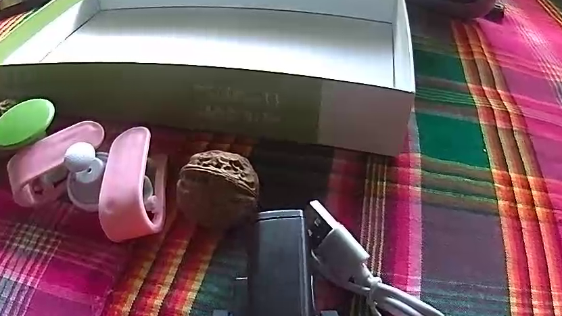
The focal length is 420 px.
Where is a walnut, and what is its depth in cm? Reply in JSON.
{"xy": [218, 185], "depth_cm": 14.3}
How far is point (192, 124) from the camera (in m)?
0.19
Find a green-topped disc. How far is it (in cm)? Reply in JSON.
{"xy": [24, 124], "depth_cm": 15.7}
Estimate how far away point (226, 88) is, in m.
0.17
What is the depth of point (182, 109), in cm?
18.3
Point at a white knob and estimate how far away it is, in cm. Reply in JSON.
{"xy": [84, 165], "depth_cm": 14.1}
